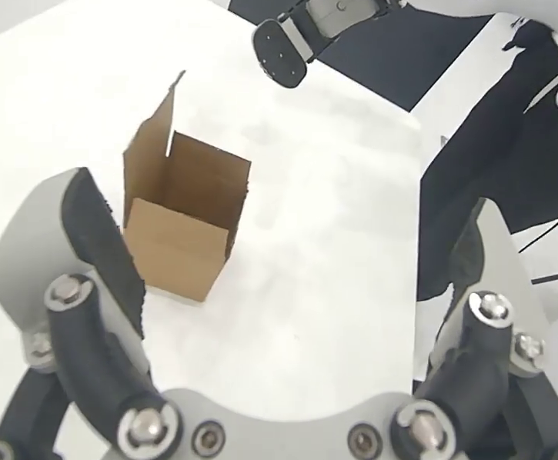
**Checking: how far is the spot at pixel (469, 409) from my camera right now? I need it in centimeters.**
Its depth is about 6.6 cm.

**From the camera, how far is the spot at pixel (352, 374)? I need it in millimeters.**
Somewhere near 372 mm.

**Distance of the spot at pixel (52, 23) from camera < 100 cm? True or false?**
True.

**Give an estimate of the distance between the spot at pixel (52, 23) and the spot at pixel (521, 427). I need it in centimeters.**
About 60.9 cm.

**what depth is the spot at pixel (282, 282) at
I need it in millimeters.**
Close to 398 mm.

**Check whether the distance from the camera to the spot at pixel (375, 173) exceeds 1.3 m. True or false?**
False.

